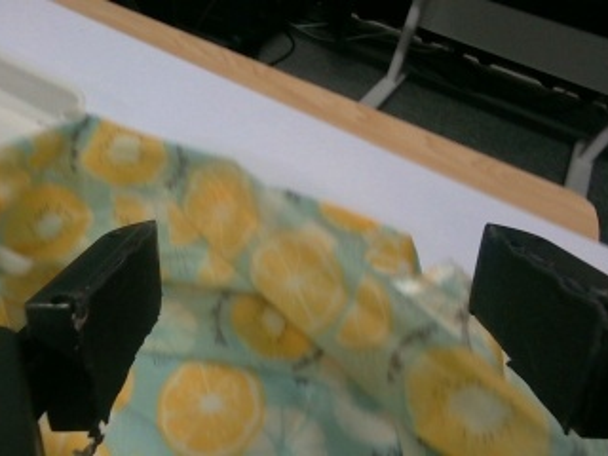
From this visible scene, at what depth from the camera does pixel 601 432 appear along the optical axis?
2.71 inches

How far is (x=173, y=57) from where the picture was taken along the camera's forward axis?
0.409 m

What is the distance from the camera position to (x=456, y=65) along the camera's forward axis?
1.956 meters

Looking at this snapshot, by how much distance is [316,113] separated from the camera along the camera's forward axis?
425 mm

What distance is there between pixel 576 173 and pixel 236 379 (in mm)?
1735

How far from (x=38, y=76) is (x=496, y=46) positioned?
1601 millimetres

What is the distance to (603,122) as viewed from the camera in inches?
72.54

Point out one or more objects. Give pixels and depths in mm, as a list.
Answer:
- bag [253, 285]: 207 mm

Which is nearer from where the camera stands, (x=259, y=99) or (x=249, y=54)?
(x=259, y=99)

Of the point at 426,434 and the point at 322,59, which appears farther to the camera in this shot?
the point at 322,59

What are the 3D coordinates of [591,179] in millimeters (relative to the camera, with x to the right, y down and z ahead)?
(1092, -185, 1644)

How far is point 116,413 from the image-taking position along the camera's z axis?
0.194 metres

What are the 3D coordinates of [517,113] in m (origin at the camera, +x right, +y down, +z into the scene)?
(0.882, -0.477, 1.770)

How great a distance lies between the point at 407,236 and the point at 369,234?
0.021m

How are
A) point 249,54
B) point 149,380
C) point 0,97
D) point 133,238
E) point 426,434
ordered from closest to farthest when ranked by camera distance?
point 133,238
point 426,434
point 149,380
point 0,97
point 249,54

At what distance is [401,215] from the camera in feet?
1.066

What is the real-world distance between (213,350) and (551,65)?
1658 mm

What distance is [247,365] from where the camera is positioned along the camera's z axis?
0.718 ft
